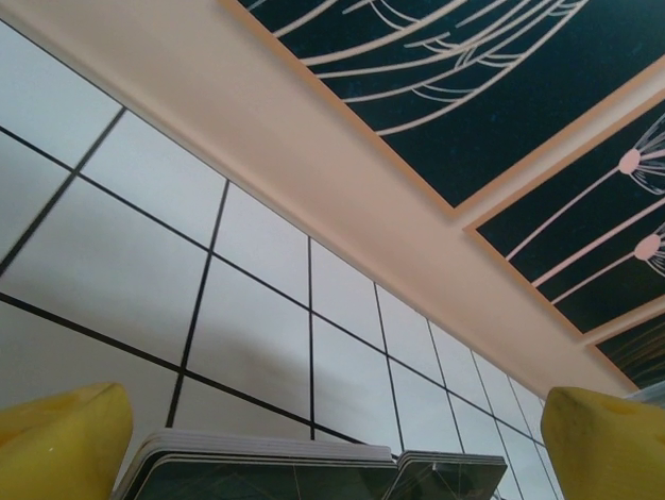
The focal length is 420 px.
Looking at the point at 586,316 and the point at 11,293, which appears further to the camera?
the point at 586,316

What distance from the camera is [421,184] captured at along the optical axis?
1.482 ft

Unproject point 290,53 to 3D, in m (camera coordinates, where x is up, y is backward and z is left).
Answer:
(0.167, -0.359, 0.036)

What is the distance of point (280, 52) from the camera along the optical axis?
1.173 ft

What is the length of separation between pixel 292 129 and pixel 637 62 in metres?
0.321

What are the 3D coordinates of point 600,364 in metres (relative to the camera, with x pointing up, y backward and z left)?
(-0.192, -0.702, -0.452)

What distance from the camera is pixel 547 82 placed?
388 mm

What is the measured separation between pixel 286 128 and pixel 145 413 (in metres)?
0.281

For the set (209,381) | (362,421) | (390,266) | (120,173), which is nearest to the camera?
(209,381)

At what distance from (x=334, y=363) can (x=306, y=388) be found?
46mm

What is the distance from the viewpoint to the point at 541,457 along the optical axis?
1.762ft

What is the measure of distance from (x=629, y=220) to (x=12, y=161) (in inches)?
23.66

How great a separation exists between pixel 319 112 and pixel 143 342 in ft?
0.853

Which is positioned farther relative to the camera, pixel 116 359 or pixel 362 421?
pixel 362 421

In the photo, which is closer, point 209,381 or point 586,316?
point 209,381

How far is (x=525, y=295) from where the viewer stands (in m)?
0.576

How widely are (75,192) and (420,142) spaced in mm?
304

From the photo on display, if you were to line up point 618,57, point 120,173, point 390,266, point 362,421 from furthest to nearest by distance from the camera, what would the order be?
point 390,266, point 618,57, point 362,421, point 120,173

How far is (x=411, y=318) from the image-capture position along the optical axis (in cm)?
49.8

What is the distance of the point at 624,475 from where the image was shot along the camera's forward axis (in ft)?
0.227

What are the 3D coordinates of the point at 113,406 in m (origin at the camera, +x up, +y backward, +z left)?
(-0.033, -0.088, 0.046)

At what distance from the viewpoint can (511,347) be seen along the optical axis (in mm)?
652

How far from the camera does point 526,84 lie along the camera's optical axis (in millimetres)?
388
